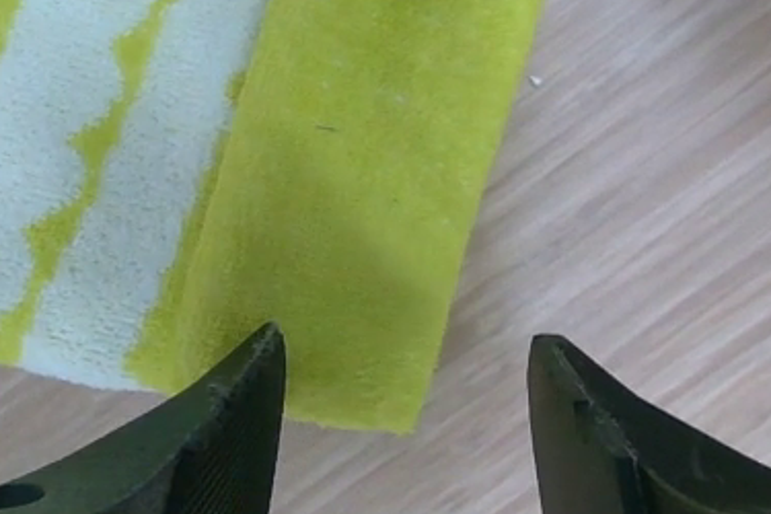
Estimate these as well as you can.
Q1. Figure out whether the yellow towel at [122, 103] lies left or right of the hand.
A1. left

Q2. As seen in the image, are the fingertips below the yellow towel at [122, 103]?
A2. yes

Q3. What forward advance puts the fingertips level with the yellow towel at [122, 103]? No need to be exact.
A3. around 4 centimetres

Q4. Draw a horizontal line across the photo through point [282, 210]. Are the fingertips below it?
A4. yes

